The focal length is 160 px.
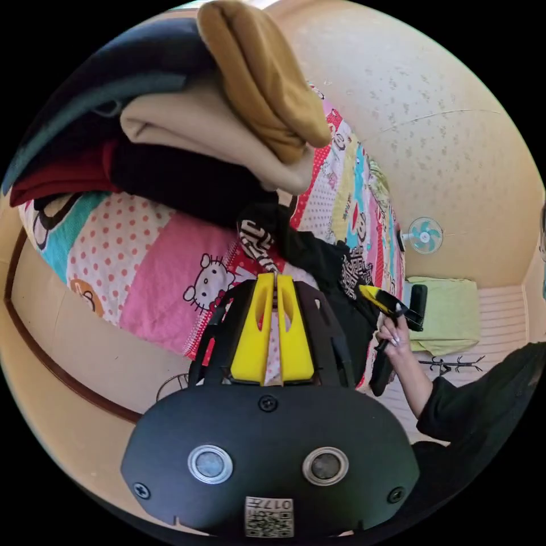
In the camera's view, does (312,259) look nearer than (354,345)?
Yes

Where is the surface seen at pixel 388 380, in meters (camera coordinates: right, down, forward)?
(0.717, 0.649, 0.746)

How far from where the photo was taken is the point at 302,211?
376mm

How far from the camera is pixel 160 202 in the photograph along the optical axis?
0.177m

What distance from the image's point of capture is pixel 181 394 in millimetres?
45

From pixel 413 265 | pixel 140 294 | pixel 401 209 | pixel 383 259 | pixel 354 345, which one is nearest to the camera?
pixel 140 294

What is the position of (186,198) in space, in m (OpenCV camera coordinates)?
(-0.129, -0.114, 0.192)

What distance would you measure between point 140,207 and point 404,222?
1.953 meters

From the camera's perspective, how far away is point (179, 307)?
20.5 centimetres

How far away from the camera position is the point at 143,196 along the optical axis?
16.2cm

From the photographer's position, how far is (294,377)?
61 mm

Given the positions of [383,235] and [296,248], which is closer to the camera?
[296,248]

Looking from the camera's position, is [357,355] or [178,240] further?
[357,355]

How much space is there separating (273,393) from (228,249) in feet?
0.785

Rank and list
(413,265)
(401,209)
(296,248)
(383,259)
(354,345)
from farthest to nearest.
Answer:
1. (413,265)
2. (401,209)
3. (383,259)
4. (354,345)
5. (296,248)

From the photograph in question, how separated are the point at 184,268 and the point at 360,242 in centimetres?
64.1

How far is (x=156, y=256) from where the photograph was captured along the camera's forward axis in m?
0.185

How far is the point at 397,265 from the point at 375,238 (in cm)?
55.7

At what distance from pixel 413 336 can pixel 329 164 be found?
215.4 centimetres

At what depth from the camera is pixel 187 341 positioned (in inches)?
8.26

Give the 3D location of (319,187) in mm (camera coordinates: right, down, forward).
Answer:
(132, -276, 433)

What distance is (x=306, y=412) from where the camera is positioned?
4.3cm

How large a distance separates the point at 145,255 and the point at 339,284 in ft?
1.468
